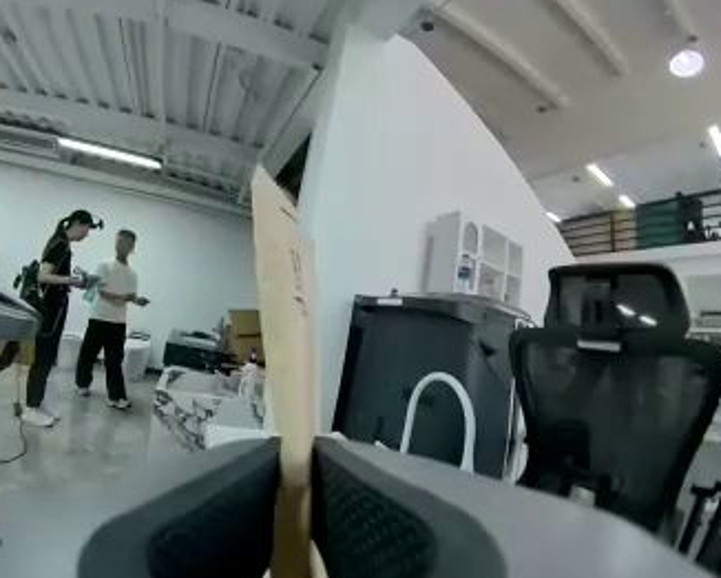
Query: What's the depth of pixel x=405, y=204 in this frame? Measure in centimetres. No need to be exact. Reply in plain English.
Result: The estimated depth of pixel x=405, y=204 from the camera is 254 centimetres.
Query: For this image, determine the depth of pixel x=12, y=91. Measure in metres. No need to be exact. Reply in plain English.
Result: Measured from the camera, pixel x=12, y=91 is 1.99 metres away.
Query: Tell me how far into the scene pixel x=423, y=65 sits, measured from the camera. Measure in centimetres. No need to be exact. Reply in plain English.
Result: Pixel x=423, y=65 has a depth from the camera of 282 centimetres.
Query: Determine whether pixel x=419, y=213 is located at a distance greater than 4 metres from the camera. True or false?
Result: False
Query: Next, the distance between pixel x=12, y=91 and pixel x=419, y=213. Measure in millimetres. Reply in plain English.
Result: Pixel x=12, y=91 and pixel x=419, y=213 sit about 4341 millimetres from each other.
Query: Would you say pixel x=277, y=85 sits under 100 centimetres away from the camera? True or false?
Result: False
